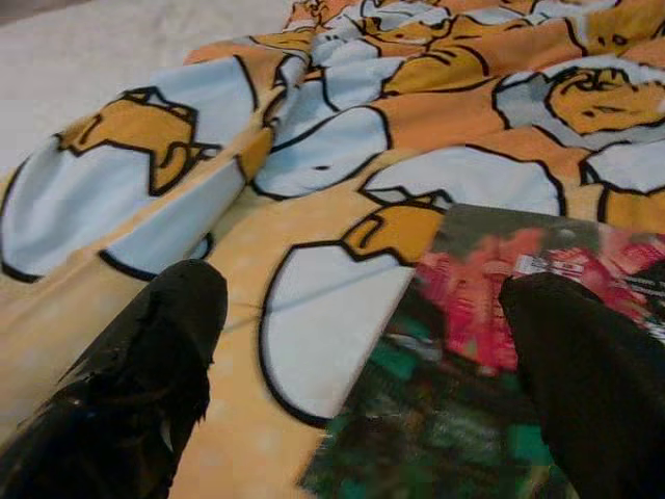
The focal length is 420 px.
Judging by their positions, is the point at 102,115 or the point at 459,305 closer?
the point at 459,305

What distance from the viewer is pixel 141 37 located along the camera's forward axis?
785 mm

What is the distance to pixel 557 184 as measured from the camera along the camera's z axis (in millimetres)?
293

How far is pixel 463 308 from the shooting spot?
0.22 metres

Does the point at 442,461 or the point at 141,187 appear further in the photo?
the point at 141,187

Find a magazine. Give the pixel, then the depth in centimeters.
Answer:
(488,365), 19.8 centimeters

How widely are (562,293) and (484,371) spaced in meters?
0.12

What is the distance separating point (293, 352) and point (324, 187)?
0.474 feet

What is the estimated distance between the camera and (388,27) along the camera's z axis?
2.047 ft

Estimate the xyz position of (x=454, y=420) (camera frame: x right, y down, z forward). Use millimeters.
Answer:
(52, 76, 182)

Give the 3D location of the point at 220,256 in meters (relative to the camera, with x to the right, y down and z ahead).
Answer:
(-0.073, 0.007, 0.276)

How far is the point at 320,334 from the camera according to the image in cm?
22.6

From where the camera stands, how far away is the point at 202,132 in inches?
13.38

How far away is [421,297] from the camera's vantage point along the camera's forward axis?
0.23 m

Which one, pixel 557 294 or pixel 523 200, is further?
pixel 523 200

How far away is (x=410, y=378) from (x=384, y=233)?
0.337 ft

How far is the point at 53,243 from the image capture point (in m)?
0.26

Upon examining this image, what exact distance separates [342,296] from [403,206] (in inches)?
3.46
